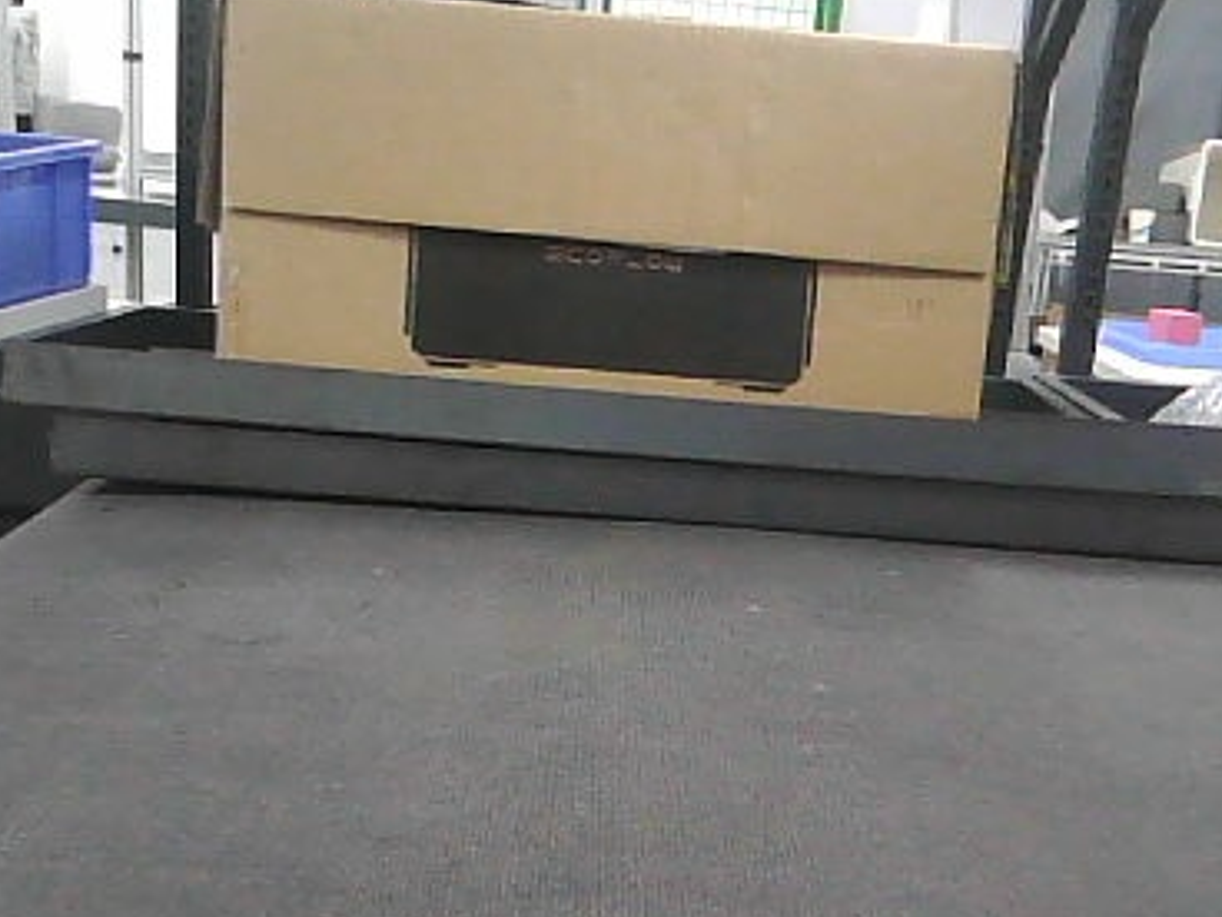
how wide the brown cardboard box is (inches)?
roughly 8.1in
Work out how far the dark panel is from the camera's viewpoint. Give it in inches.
roughly 37.3in
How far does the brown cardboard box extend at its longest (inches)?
roughly 17.6in
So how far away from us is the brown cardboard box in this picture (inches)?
roughly 36.3in
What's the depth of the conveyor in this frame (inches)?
roughly 26.3in
